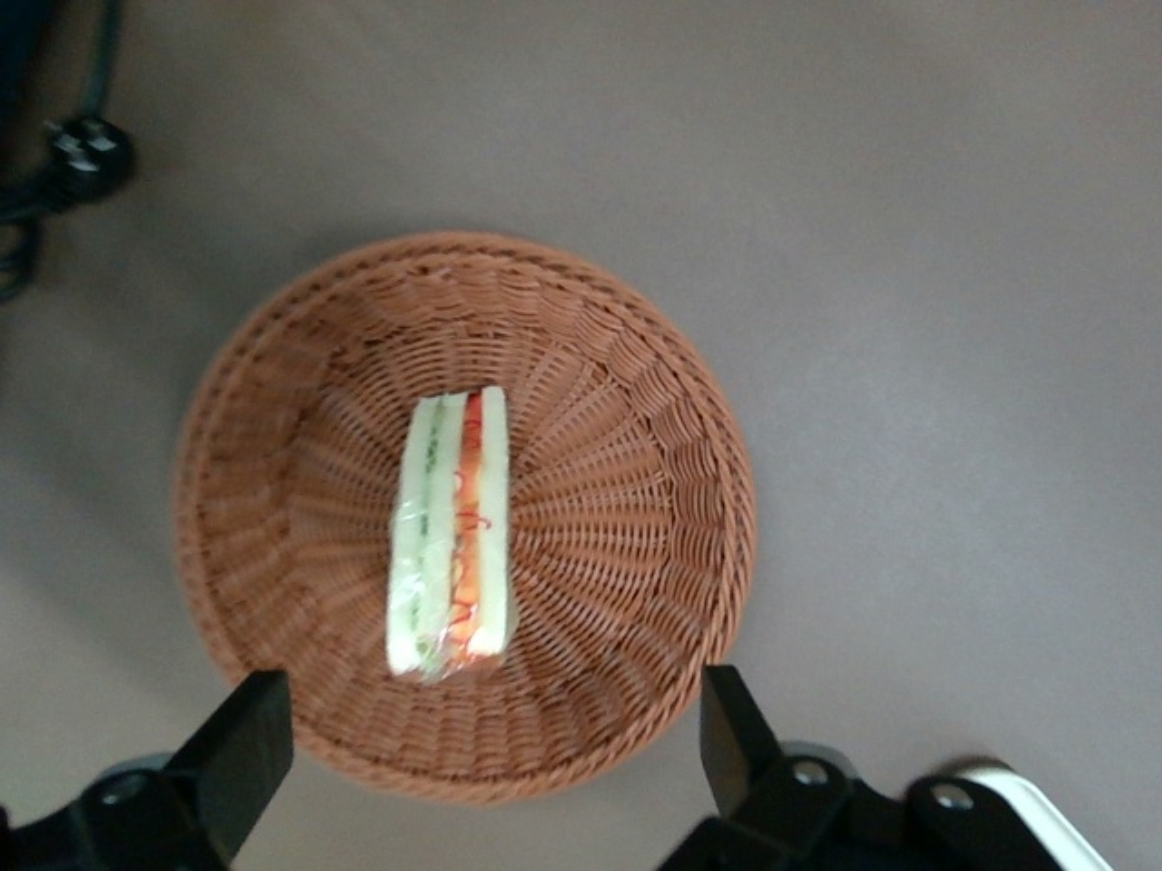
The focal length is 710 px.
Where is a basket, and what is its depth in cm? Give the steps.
Position in the image: (618, 362)
Opposite edges: (303, 744), (625, 285)
Size in the image = sqrt((625 - 303)^2 + (744 - 285)^2) = 561 px
Real size ≈ 28.5 cm
Depth = focal length * real size / size in the image = 710 * 28.5 / 561 = 36.1 cm
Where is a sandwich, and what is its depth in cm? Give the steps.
Position in the image: (449, 538)
Opposite edges: (391, 537), (509, 532)
Size in the image = sqrt((509 - 391)^2 + (537 - 532)^2) = 118 px
Real size ≈ 5.1 cm
Depth = focal length * real size / size in the image = 710 * 5.1 / 118 = 30.7 cm
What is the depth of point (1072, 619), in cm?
39.9
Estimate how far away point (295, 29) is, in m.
0.374
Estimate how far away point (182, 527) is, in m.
0.349
